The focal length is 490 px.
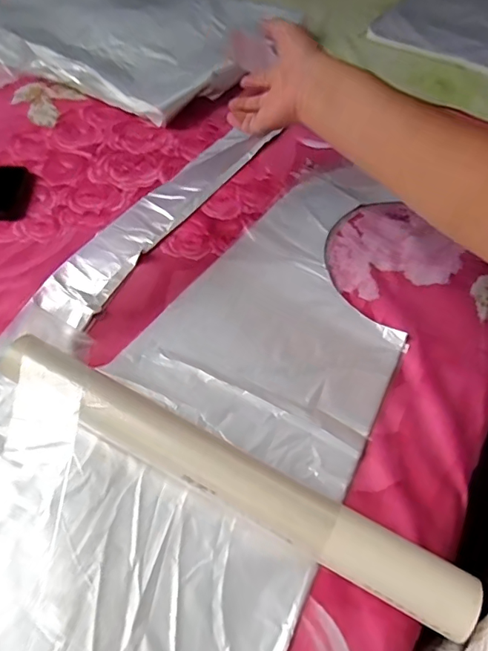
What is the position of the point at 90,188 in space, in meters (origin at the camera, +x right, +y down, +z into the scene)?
(-0.168, -0.150, 0.527)

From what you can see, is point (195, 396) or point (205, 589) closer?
point (205, 589)

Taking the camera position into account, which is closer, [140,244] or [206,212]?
[140,244]

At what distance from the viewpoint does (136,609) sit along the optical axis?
31.2 centimetres

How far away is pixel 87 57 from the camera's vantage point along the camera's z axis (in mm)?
643

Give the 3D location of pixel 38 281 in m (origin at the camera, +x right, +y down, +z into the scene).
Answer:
(-0.196, -0.042, 0.456)

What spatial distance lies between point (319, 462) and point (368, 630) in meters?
0.11

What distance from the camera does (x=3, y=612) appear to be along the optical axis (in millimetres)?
300

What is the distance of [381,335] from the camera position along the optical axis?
0.44 m

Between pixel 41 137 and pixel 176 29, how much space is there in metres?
0.26

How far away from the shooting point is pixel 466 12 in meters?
0.78

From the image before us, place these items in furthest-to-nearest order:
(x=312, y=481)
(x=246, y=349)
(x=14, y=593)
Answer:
(x=246, y=349) > (x=312, y=481) > (x=14, y=593)

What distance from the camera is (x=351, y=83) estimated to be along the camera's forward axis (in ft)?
1.26

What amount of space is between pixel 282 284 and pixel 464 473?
219 mm

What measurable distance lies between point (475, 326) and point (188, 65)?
1.573 feet

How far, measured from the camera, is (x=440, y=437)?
1.293ft

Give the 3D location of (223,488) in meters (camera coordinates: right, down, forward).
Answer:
(-0.014, 0.109, 0.331)

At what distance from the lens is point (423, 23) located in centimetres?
74.6

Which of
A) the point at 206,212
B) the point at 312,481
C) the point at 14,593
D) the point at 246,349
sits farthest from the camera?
the point at 206,212

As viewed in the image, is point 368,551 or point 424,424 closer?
point 368,551

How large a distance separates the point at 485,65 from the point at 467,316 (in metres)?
0.42

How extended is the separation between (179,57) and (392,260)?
0.41 meters

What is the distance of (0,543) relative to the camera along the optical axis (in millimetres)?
323
